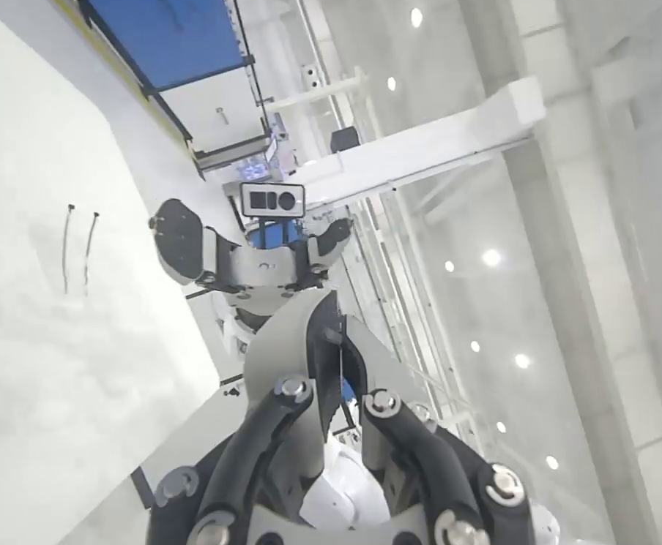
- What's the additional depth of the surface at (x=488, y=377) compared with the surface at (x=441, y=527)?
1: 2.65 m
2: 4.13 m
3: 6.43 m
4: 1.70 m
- 2: 4.13 m
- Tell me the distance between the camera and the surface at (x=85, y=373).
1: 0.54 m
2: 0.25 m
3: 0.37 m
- 3: 0.37 m
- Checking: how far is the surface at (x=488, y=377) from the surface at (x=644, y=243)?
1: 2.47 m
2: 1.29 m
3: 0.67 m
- 1: 2.47 m
